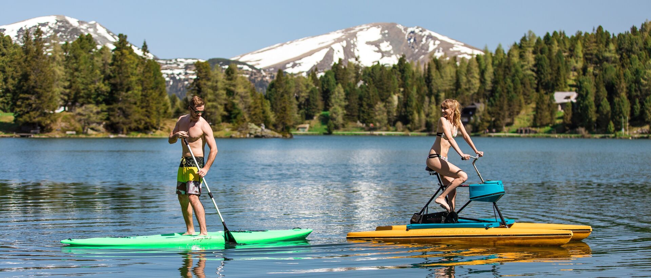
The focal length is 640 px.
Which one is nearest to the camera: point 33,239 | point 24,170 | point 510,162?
point 33,239

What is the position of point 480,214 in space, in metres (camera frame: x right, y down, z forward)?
(4.62, 2.26, 18.95)

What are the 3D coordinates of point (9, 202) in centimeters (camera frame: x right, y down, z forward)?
(-1069, 216, 2152)

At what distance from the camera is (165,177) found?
114 feet

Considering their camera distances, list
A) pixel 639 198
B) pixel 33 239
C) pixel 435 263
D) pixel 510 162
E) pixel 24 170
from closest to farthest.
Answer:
pixel 435 263 → pixel 33 239 → pixel 639 198 → pixel 24 170 → pixel 510 162

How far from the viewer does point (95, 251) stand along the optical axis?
12984 millimetres

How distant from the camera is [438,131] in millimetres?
13781

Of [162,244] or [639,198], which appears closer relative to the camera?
[162,244]

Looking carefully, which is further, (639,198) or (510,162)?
(510,162)

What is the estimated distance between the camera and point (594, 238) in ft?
48.5

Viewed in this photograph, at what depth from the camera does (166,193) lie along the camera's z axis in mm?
25828

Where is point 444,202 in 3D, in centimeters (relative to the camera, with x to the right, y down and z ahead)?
(259, 137, 1380)

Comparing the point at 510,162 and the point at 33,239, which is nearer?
the point at 33,239

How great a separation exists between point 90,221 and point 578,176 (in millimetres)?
28364

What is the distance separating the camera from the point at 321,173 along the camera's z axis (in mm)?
39594

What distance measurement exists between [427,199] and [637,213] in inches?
292

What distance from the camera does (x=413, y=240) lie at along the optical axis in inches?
547

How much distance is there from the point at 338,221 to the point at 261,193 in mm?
8894

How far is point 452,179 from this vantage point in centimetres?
1381

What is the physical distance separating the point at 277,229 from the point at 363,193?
34.7ft

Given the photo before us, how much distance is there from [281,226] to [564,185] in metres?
18.4

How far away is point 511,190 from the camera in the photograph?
91.4 feet

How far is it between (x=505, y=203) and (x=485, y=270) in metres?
11.6
